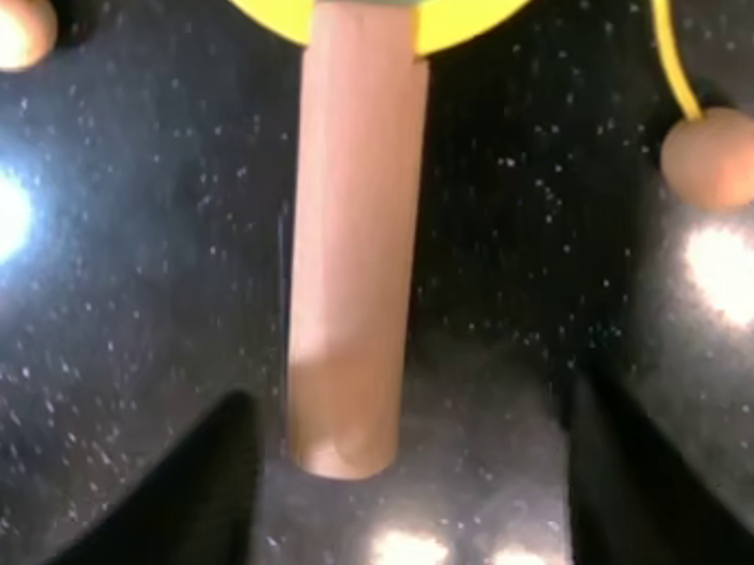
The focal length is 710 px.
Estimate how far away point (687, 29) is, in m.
0.085
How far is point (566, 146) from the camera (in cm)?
9.1
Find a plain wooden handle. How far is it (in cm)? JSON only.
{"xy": [361, 66], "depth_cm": 7.8}
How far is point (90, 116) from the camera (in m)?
0.103
